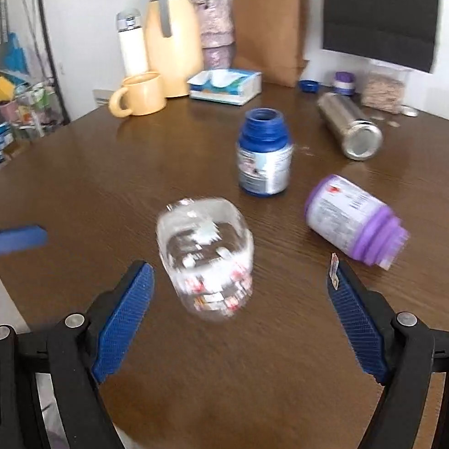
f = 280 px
| physical length of the blue jar seen at [264, 144] | 10.6 cm |
| estimated width of the blue jar seen at [264, 144] | 6.4 cm |
| 3D distance between the blue jar seen at [264, 144] and the purple bottle seen at [342, 212] | 11.6 cm |
| the yellow mug depth value | 54.2 cm |
